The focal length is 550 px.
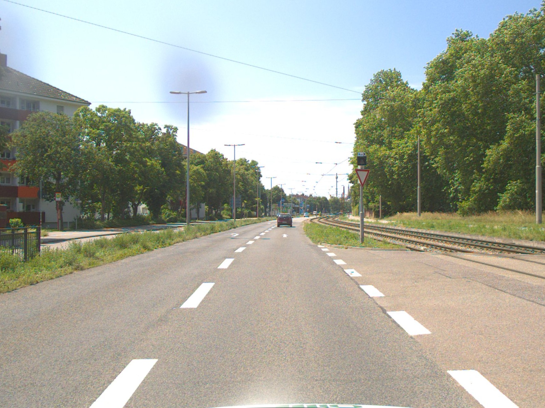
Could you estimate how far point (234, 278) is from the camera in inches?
506

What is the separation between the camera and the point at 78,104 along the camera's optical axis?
6587cm

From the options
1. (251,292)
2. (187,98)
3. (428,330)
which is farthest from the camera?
(187,98)

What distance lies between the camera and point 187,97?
1384 inches

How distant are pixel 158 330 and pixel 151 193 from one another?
7016 cm

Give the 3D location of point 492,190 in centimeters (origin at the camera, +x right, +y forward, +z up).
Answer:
(2262, 5588, 131)

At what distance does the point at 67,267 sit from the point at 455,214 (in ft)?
222

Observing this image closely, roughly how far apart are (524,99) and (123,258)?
49.2 metres

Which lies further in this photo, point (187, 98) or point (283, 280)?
point (187, 98)

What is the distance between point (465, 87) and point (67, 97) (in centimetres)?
4590

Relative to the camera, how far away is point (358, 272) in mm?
13636

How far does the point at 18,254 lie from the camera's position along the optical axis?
47.3ft

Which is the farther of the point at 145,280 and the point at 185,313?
the point at 145,280

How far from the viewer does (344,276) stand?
42.5 ft

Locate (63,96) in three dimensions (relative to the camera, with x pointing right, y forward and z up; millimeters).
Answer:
(-24748, 66053, 12161)

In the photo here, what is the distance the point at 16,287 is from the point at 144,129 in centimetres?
5707

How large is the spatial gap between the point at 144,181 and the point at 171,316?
193ft

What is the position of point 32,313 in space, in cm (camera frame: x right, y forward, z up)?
(-363, 844, -159)

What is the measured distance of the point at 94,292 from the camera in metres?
10.6

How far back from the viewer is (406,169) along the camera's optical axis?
78.0 m

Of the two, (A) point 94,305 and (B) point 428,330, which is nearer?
(B) point 428,330

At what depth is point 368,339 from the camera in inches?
258

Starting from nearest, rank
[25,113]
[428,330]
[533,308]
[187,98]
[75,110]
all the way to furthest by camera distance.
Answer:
[428,330] → [533,308] → [187,98] → [25,113] → [75,110]
